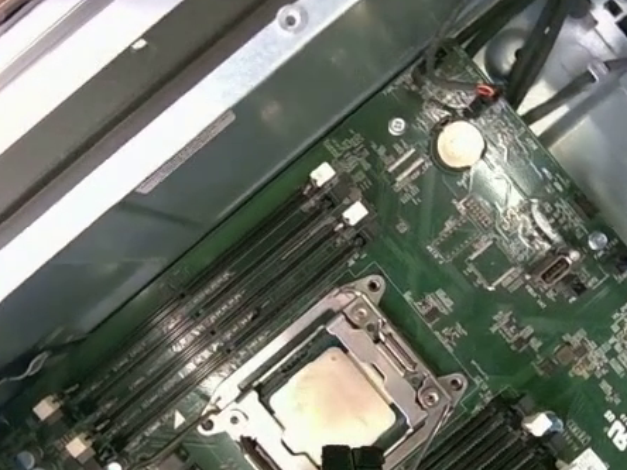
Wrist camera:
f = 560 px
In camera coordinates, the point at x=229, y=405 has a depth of 23.5 cm.
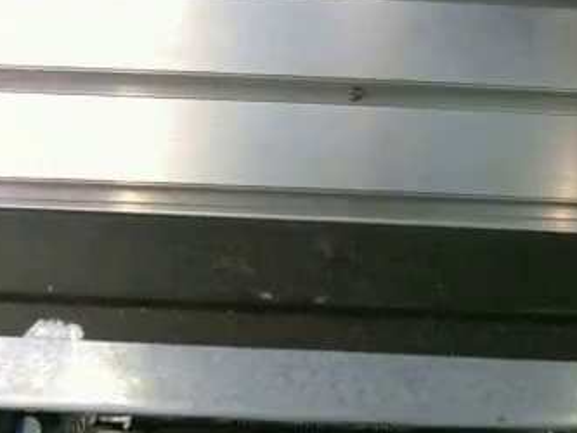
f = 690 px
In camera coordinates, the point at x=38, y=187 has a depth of 24.5 cm.
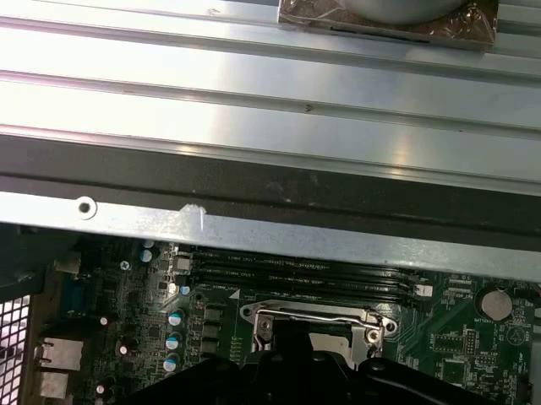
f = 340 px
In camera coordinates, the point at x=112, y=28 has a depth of 24.4 cm.
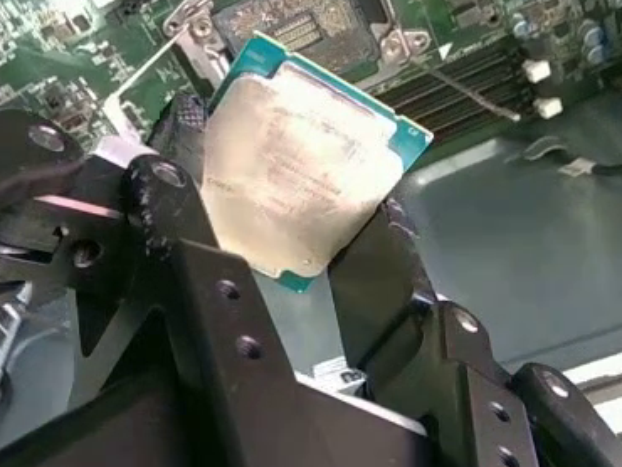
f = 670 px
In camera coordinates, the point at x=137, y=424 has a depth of 6.9 cm.
